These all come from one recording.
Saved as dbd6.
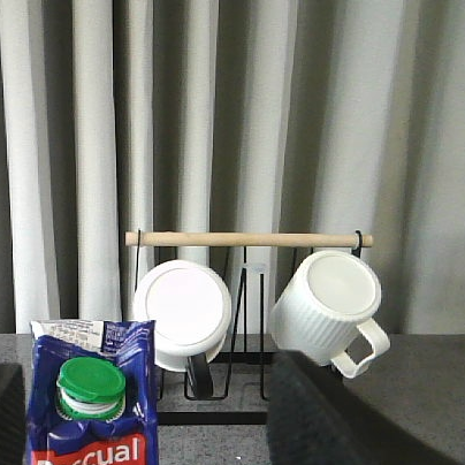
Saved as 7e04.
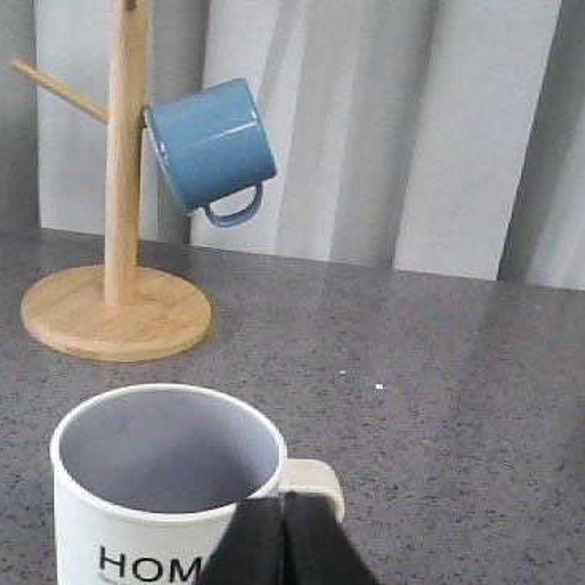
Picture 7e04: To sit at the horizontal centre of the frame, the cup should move right.
